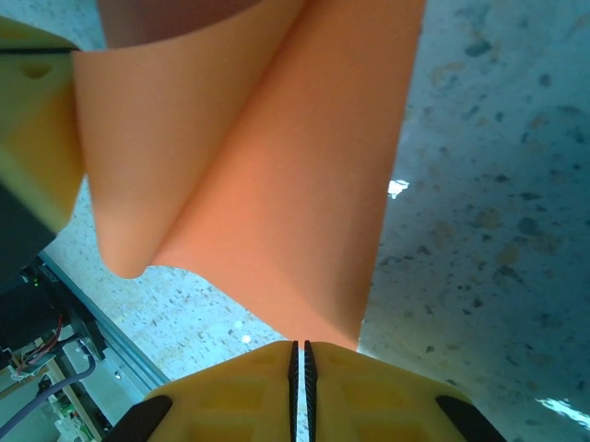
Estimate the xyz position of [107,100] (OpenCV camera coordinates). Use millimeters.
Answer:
(-40, -26, 76)

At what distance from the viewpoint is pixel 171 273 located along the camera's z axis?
0.165 metres

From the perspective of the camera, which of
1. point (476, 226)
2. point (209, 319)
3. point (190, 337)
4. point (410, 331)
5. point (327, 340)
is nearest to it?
point (476, 226)

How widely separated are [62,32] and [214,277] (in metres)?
0.108

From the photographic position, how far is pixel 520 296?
6.2 cm

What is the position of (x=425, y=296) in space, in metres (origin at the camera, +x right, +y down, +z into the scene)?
(0.027, 0.015, 0.075)

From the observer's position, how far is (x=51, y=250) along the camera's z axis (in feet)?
1.158

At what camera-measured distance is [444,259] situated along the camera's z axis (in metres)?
0.068

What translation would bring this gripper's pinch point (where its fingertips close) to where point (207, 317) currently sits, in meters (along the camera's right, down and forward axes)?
(-0.040, 0.006, 0.065)

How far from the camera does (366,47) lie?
2.38 inches

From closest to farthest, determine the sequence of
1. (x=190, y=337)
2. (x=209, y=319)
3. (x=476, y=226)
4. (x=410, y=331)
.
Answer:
1. (x=476, y=226)
2. (x=410, y=331)
3. (x=209, y=319)
4. (x=190, y=337)

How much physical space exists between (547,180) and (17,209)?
0.096m

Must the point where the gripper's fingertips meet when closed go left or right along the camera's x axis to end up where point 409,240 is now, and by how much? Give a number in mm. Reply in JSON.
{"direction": "right", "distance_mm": 21}

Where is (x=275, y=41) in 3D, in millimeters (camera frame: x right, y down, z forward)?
(-4, -36, 70)

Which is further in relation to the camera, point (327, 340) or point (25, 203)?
point (327, 340)

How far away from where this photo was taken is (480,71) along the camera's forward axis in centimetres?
5.1

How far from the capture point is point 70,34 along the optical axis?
0.129 meters

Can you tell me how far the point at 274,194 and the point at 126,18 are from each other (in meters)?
0.068

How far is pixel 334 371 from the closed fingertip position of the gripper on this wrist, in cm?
2.3

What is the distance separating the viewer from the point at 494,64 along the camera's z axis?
5.0 centimetres

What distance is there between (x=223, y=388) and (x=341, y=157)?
0.168 feet

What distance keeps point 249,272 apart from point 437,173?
72 mm

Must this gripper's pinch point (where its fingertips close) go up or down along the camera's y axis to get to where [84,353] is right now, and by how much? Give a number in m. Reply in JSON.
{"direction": "down", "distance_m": 0.136}

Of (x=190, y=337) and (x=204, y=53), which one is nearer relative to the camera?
(x=204, y=53)

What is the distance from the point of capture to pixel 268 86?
0.254ft

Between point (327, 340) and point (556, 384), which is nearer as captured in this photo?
point (556, 384)

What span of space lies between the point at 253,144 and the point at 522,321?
0.222 ft
